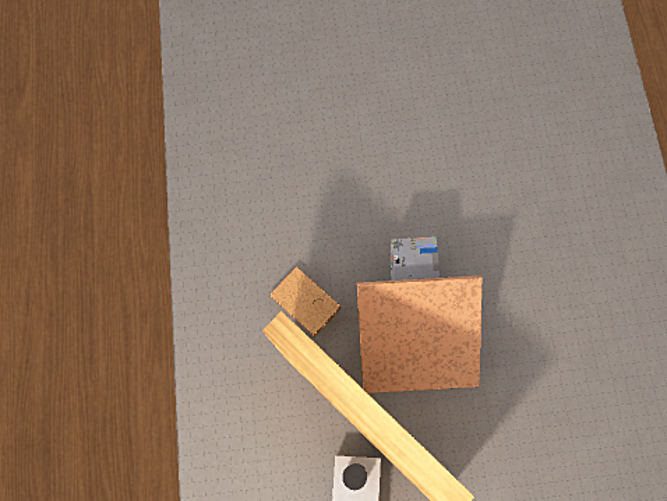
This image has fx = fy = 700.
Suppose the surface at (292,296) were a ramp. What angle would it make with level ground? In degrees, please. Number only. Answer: 0
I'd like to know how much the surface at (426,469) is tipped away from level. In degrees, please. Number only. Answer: 0
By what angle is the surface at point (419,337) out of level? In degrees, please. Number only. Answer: 42
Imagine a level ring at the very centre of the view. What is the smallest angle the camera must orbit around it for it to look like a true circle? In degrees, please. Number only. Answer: 17
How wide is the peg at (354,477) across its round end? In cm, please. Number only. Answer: 2.1
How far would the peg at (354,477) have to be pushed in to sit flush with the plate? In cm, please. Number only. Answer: 5.4
